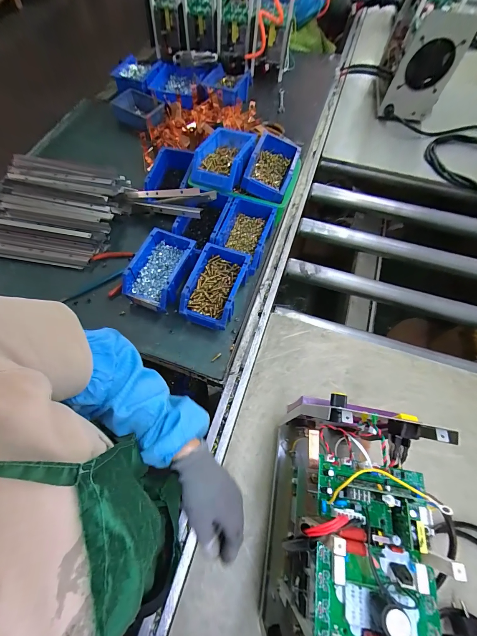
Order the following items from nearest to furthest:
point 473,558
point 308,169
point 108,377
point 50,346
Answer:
point 50,346 → point 108,377 → point 473,558 → point 308,169

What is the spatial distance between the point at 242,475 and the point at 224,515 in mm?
163

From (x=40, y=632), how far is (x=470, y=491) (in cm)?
60.9

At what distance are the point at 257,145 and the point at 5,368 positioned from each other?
2.179 ft

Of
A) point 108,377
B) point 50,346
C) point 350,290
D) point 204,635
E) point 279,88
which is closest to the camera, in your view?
point 50,346

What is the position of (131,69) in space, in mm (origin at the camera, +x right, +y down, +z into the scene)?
(-367, -831, 957)

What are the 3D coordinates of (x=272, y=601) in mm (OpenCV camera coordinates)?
(49, 416, 361)

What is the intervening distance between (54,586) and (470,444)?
63.7 centimetres

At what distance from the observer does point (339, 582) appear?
0.244 m

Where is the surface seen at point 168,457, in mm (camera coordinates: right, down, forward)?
(-88, 175, 313)

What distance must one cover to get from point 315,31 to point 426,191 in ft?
3.279

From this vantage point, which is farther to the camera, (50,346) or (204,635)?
(204,635)

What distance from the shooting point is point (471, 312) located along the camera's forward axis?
67.4cm

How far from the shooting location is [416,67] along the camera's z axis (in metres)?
0.842

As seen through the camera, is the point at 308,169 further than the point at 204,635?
Yes

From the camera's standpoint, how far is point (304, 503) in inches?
14.12

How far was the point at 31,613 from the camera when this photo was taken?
137mm

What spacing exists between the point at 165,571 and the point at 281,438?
0.866ft

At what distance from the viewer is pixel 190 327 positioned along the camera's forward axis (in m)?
0.563

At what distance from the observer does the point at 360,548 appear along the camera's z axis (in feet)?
0.822

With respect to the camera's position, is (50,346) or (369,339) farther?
(369,339)

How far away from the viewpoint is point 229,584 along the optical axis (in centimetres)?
37.8

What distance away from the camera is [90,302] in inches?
22.29
